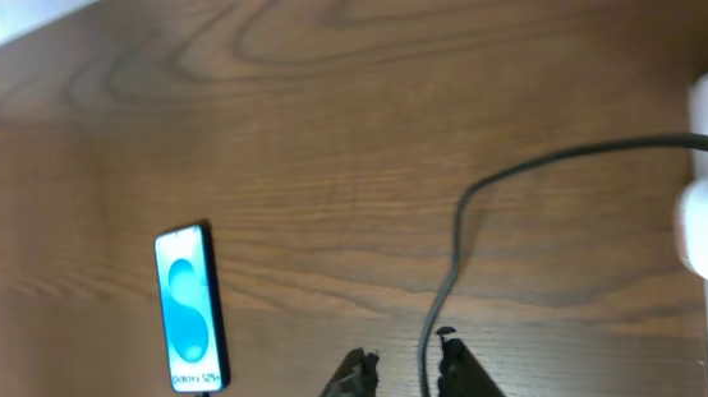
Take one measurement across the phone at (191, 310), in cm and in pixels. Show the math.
True size ≈ 15.7 cm
Endpoints: (181, 227), (201, 390)
Apparent size = sqrt((201 - 181)^2 + (390 - 227)^2) = 164 px
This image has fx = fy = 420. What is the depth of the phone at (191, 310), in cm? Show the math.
Distance = focal length * true size / apparent size = 420 * 15.7 / 164 = 40.2 cm
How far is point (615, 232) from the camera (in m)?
0.25
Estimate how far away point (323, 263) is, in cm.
34.2
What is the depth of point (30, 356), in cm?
53.6
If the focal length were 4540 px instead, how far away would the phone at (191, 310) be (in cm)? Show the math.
Distance = focal length * true size / apparent size = 4540 * 15.7 / 164 = 434.6 cm
